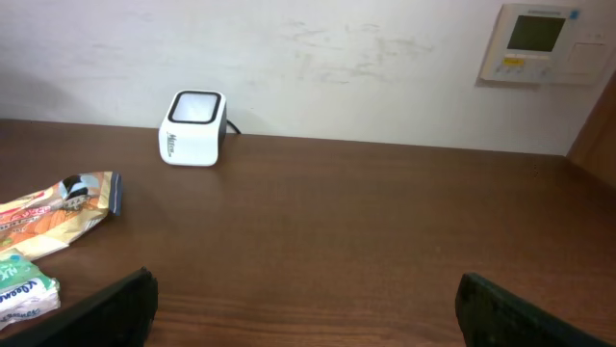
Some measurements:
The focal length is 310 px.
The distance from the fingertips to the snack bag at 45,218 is 357 millimetres.
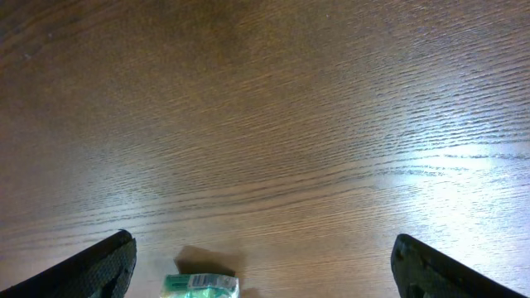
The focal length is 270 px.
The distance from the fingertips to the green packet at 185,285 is 201 millimetres.
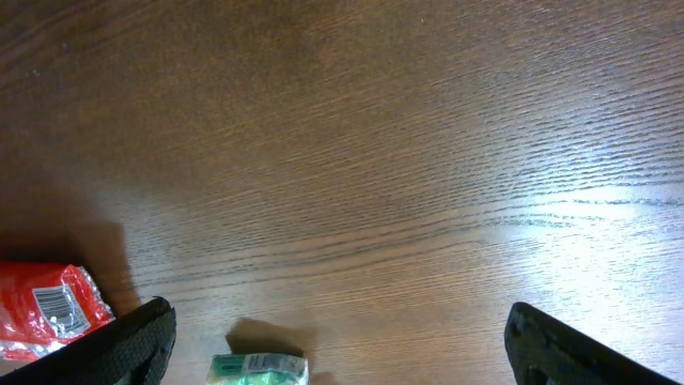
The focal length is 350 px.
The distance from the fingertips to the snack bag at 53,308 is 263 millimetres.
